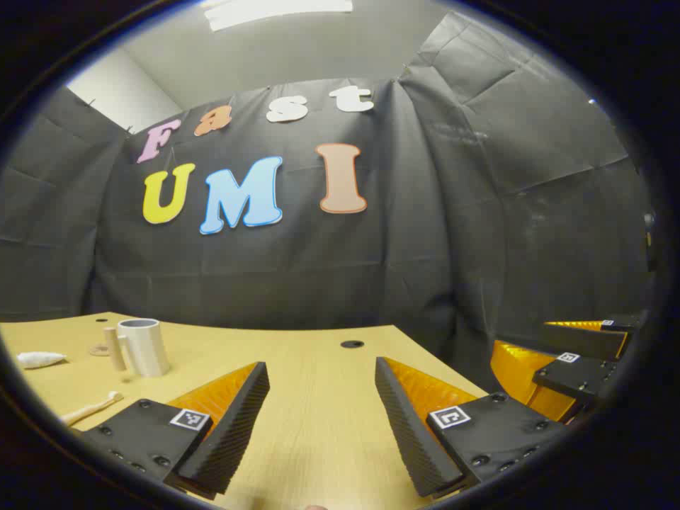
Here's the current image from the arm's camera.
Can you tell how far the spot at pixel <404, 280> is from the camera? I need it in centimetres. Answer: ~79.9 cm.
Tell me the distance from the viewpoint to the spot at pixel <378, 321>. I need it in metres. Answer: ~0.833 m.
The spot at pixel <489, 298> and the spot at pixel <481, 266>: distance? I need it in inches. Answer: ~5.1 in.
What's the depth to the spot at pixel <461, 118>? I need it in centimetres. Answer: ~77.5 cm.
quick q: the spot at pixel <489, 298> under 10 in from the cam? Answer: No.
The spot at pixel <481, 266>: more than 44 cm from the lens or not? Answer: Yes.
